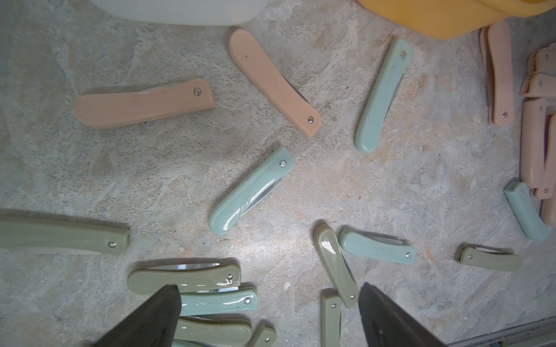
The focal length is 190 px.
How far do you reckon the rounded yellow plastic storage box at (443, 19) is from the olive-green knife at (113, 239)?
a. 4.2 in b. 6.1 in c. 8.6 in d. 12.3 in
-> d. 12.3 in
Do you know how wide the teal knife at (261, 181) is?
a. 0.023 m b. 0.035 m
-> a. 0.023 m
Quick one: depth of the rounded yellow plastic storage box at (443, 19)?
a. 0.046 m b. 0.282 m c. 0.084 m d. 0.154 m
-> d. 0.154 m
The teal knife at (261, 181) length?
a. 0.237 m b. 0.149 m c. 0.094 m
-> c. 0.094 m
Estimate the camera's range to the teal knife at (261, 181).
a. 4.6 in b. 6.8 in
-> b. 6.8 in
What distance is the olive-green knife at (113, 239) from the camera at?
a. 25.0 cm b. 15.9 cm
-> b. 15.9 cm
